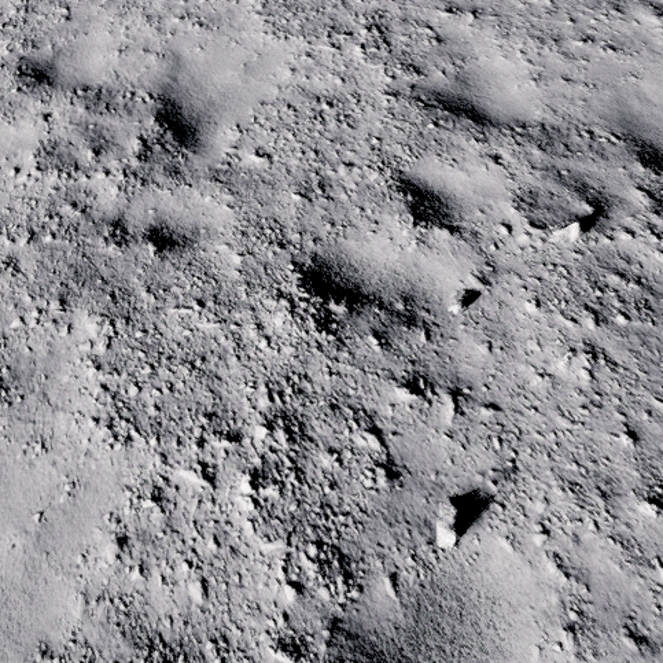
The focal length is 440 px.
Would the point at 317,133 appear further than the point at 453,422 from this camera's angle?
Yes

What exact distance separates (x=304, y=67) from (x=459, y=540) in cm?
415

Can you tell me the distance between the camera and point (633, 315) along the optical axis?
2911mm

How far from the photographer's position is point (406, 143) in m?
3.66

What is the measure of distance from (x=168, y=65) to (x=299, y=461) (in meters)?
4.10

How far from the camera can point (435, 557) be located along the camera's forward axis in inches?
90.3

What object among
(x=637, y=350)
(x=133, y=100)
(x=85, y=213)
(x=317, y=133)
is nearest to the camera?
(x=637, y=350)

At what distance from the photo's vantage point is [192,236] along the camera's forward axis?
3260mm

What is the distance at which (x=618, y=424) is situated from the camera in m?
2.59

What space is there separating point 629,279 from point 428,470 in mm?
1914

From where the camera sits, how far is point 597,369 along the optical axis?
2.74 m

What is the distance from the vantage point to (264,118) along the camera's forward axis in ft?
12.6

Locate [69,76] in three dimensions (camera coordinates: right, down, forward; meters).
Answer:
(-2.68, -2.61, 4.19)

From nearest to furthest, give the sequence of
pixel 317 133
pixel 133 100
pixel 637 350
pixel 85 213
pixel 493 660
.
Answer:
pixel 493 660 < pixel 637 350 < pixel 85 213 < pixel 317 133 < pixel 133 100

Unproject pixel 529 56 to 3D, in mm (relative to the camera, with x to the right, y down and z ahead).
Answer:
(1855, -2600, 4102)

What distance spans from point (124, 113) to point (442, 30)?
10.6 feet

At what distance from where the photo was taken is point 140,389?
2723mm

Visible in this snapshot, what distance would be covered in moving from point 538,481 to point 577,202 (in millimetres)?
2118

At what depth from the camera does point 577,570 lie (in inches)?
89.4

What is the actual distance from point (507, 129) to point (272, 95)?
2.12 meters

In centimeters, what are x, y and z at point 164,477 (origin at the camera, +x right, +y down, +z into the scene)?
(-95, 82, 249)

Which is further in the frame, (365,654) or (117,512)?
(117,512)
